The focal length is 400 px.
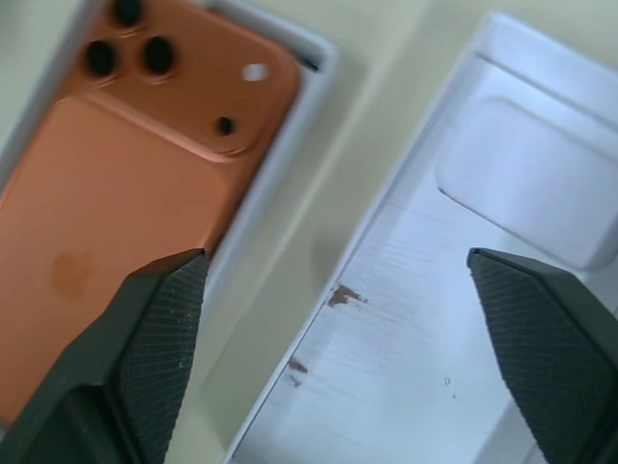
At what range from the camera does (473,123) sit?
147mm

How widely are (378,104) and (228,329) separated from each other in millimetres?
104

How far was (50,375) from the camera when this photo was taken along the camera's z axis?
56mm

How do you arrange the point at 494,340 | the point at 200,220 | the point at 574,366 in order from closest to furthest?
1. the point at 574,366
2. the point at 494,340
3. the point at 200,220

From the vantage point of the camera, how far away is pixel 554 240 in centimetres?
14.3

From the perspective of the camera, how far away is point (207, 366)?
0.499 ft

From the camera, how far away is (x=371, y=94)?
152 millimetres

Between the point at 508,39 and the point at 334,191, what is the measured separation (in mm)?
85

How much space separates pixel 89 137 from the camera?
13.4 cm

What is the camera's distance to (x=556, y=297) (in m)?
0.070

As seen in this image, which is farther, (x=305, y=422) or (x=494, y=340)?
(x=305, y=422)

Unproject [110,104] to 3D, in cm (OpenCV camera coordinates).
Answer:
(-6.8, -4.3, 13.4)

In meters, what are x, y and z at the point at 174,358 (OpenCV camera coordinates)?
(-0.026, 0.025, 0.076)

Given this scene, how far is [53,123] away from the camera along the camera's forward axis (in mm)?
135

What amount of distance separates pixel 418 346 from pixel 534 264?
0.239 ft

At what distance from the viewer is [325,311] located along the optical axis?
5.92 inches

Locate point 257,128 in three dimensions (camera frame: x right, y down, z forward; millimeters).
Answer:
(-17, -34, 131)

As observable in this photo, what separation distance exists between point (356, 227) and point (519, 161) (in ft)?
0.210

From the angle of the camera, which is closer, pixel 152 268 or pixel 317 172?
pixel 152 268

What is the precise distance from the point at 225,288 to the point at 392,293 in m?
0.064

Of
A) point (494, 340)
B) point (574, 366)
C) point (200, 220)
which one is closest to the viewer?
point (574, 366)

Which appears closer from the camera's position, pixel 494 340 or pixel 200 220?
pixel 494 340

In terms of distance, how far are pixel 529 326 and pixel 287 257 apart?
9.2cm
